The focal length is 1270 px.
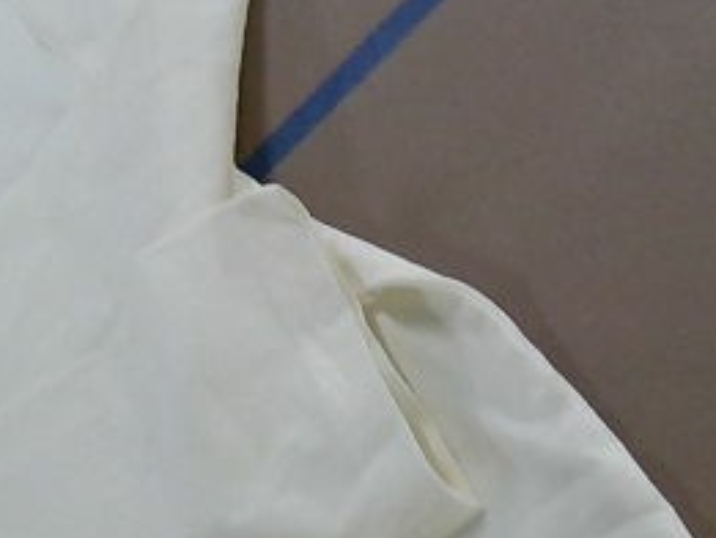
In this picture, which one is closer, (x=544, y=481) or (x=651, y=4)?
(x=544, y=481)

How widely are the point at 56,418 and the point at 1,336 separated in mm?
38

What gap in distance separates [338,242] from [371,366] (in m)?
0.043

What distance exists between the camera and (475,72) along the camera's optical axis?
372 millimetres

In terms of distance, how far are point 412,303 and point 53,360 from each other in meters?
0.123

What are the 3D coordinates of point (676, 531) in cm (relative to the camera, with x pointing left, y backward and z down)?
(-7.4, -28.9, 6.2)

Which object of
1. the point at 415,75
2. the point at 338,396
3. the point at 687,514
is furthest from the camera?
the point at 415,75

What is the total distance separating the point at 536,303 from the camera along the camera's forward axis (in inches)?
13.46

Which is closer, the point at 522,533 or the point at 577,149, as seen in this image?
the point at 522,533

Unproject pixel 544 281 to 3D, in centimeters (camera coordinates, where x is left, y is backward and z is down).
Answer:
(-5.0, -34.3, 0.3)

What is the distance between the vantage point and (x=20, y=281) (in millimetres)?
421

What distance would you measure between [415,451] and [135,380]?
0.321ft

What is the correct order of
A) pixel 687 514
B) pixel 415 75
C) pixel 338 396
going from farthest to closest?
pixel 415 75, pixel 338 396, pixel 687 514

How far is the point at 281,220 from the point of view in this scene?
1.215ft

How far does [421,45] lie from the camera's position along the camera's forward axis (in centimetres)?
38.5

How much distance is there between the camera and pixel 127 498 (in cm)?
37.3

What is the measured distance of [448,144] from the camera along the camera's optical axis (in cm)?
37.0

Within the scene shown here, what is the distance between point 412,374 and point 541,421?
40 millimetres

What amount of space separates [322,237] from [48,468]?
4.34 inches

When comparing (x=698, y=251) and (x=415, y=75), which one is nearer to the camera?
(x=698, y=251)

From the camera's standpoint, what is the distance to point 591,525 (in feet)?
0.980

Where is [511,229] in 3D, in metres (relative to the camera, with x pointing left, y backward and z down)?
(-0.042, -0.352, -0.011)

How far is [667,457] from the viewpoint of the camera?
31.1 centimetres
